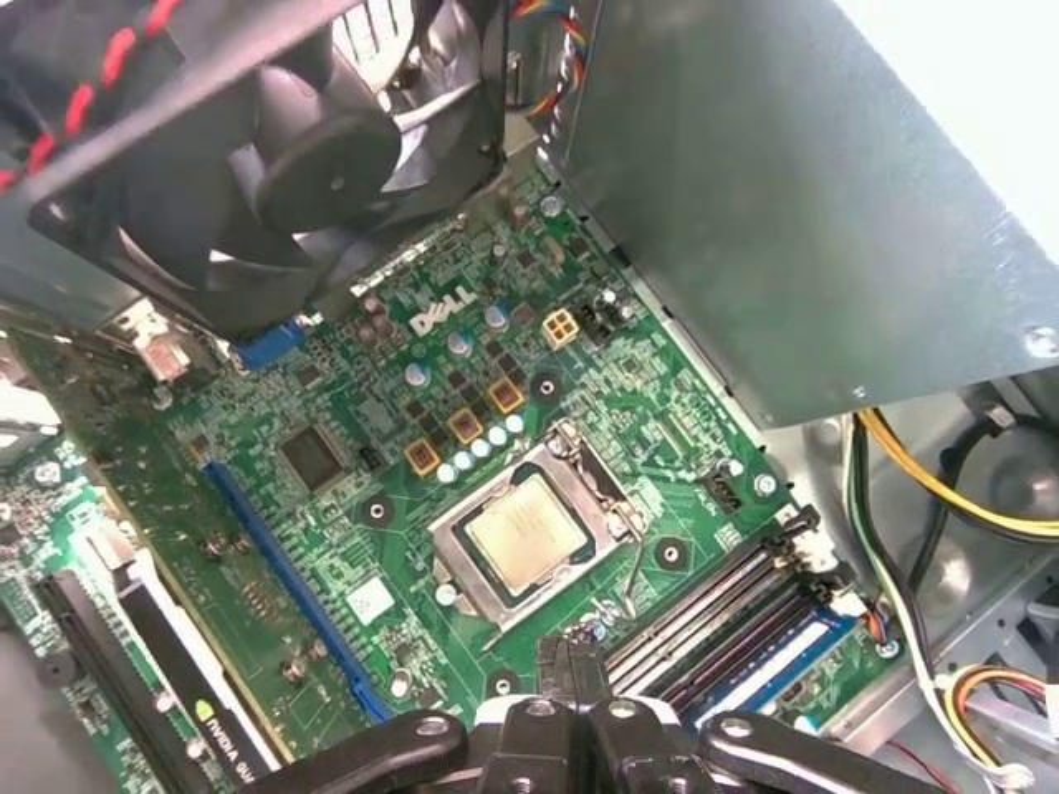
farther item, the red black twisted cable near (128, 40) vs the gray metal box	the gray metal box
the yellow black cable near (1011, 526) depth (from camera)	199 millimeters
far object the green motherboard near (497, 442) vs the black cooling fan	the green motherboard
